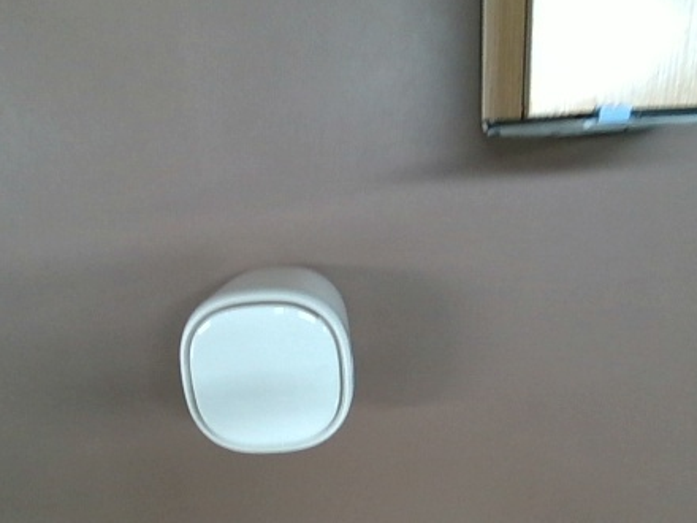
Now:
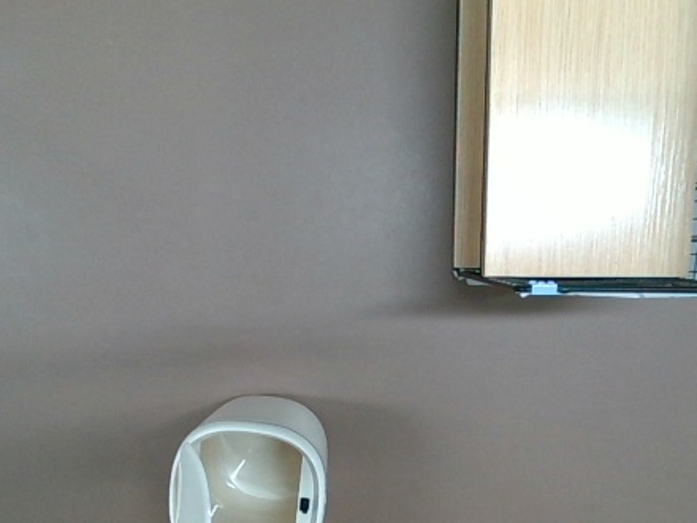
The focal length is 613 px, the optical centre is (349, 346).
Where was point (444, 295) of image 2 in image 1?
[470, 153]
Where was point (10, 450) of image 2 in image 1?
[10, 341]
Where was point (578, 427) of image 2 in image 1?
[615, 294]
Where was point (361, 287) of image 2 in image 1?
[378, 145]
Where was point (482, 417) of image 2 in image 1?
[511, 287]
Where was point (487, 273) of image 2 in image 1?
[531, 112]
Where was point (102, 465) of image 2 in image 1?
[108, 352]
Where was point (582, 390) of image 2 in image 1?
[620, 254]
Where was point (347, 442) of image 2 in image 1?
[367, 319]
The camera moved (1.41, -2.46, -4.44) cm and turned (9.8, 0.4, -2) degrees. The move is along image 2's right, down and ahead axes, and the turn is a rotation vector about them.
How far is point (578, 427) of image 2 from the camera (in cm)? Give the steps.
In image 1: (615, 294)
Lens distortion: small
With the camera's turn undone = (615, 294) rotated by (-9.8, -0.4, 2) degrees = (610, 408)
Shift in x = 610 − 578 = 32 px
Pixels from centre = 610 − 349 = 261 px
Depth = (focal length × move right − pixels from centre × move ahead) ÷ shift = (613 × 1.41 − 261 × (-4.44)) ÷ 32 = (864.33 − (-1158.84)) ÷ 32 = 2023.17 ÷ 32 = 63.2 cm
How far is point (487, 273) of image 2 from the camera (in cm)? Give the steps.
In image 1: (531, 112)
Lens distortion: small
With the camera's turn undone = (531, 112) rotated by (-9.8, -0.4, 2) degrees = (524, 232)
Shift in y = 232 − 273 = -41 px
Pixels from centre = 232 − 346 = -114 px
Depth = (focal length × move down − pixels from centre × move ahead) ÷ shift = (613 × (-2.46) − (-114) × (-4.44)) ÷ (-41) = (-1507.98 − 506.16) ÷ (-41) = -2014.14 ÷ (-41) = 49.1 cm
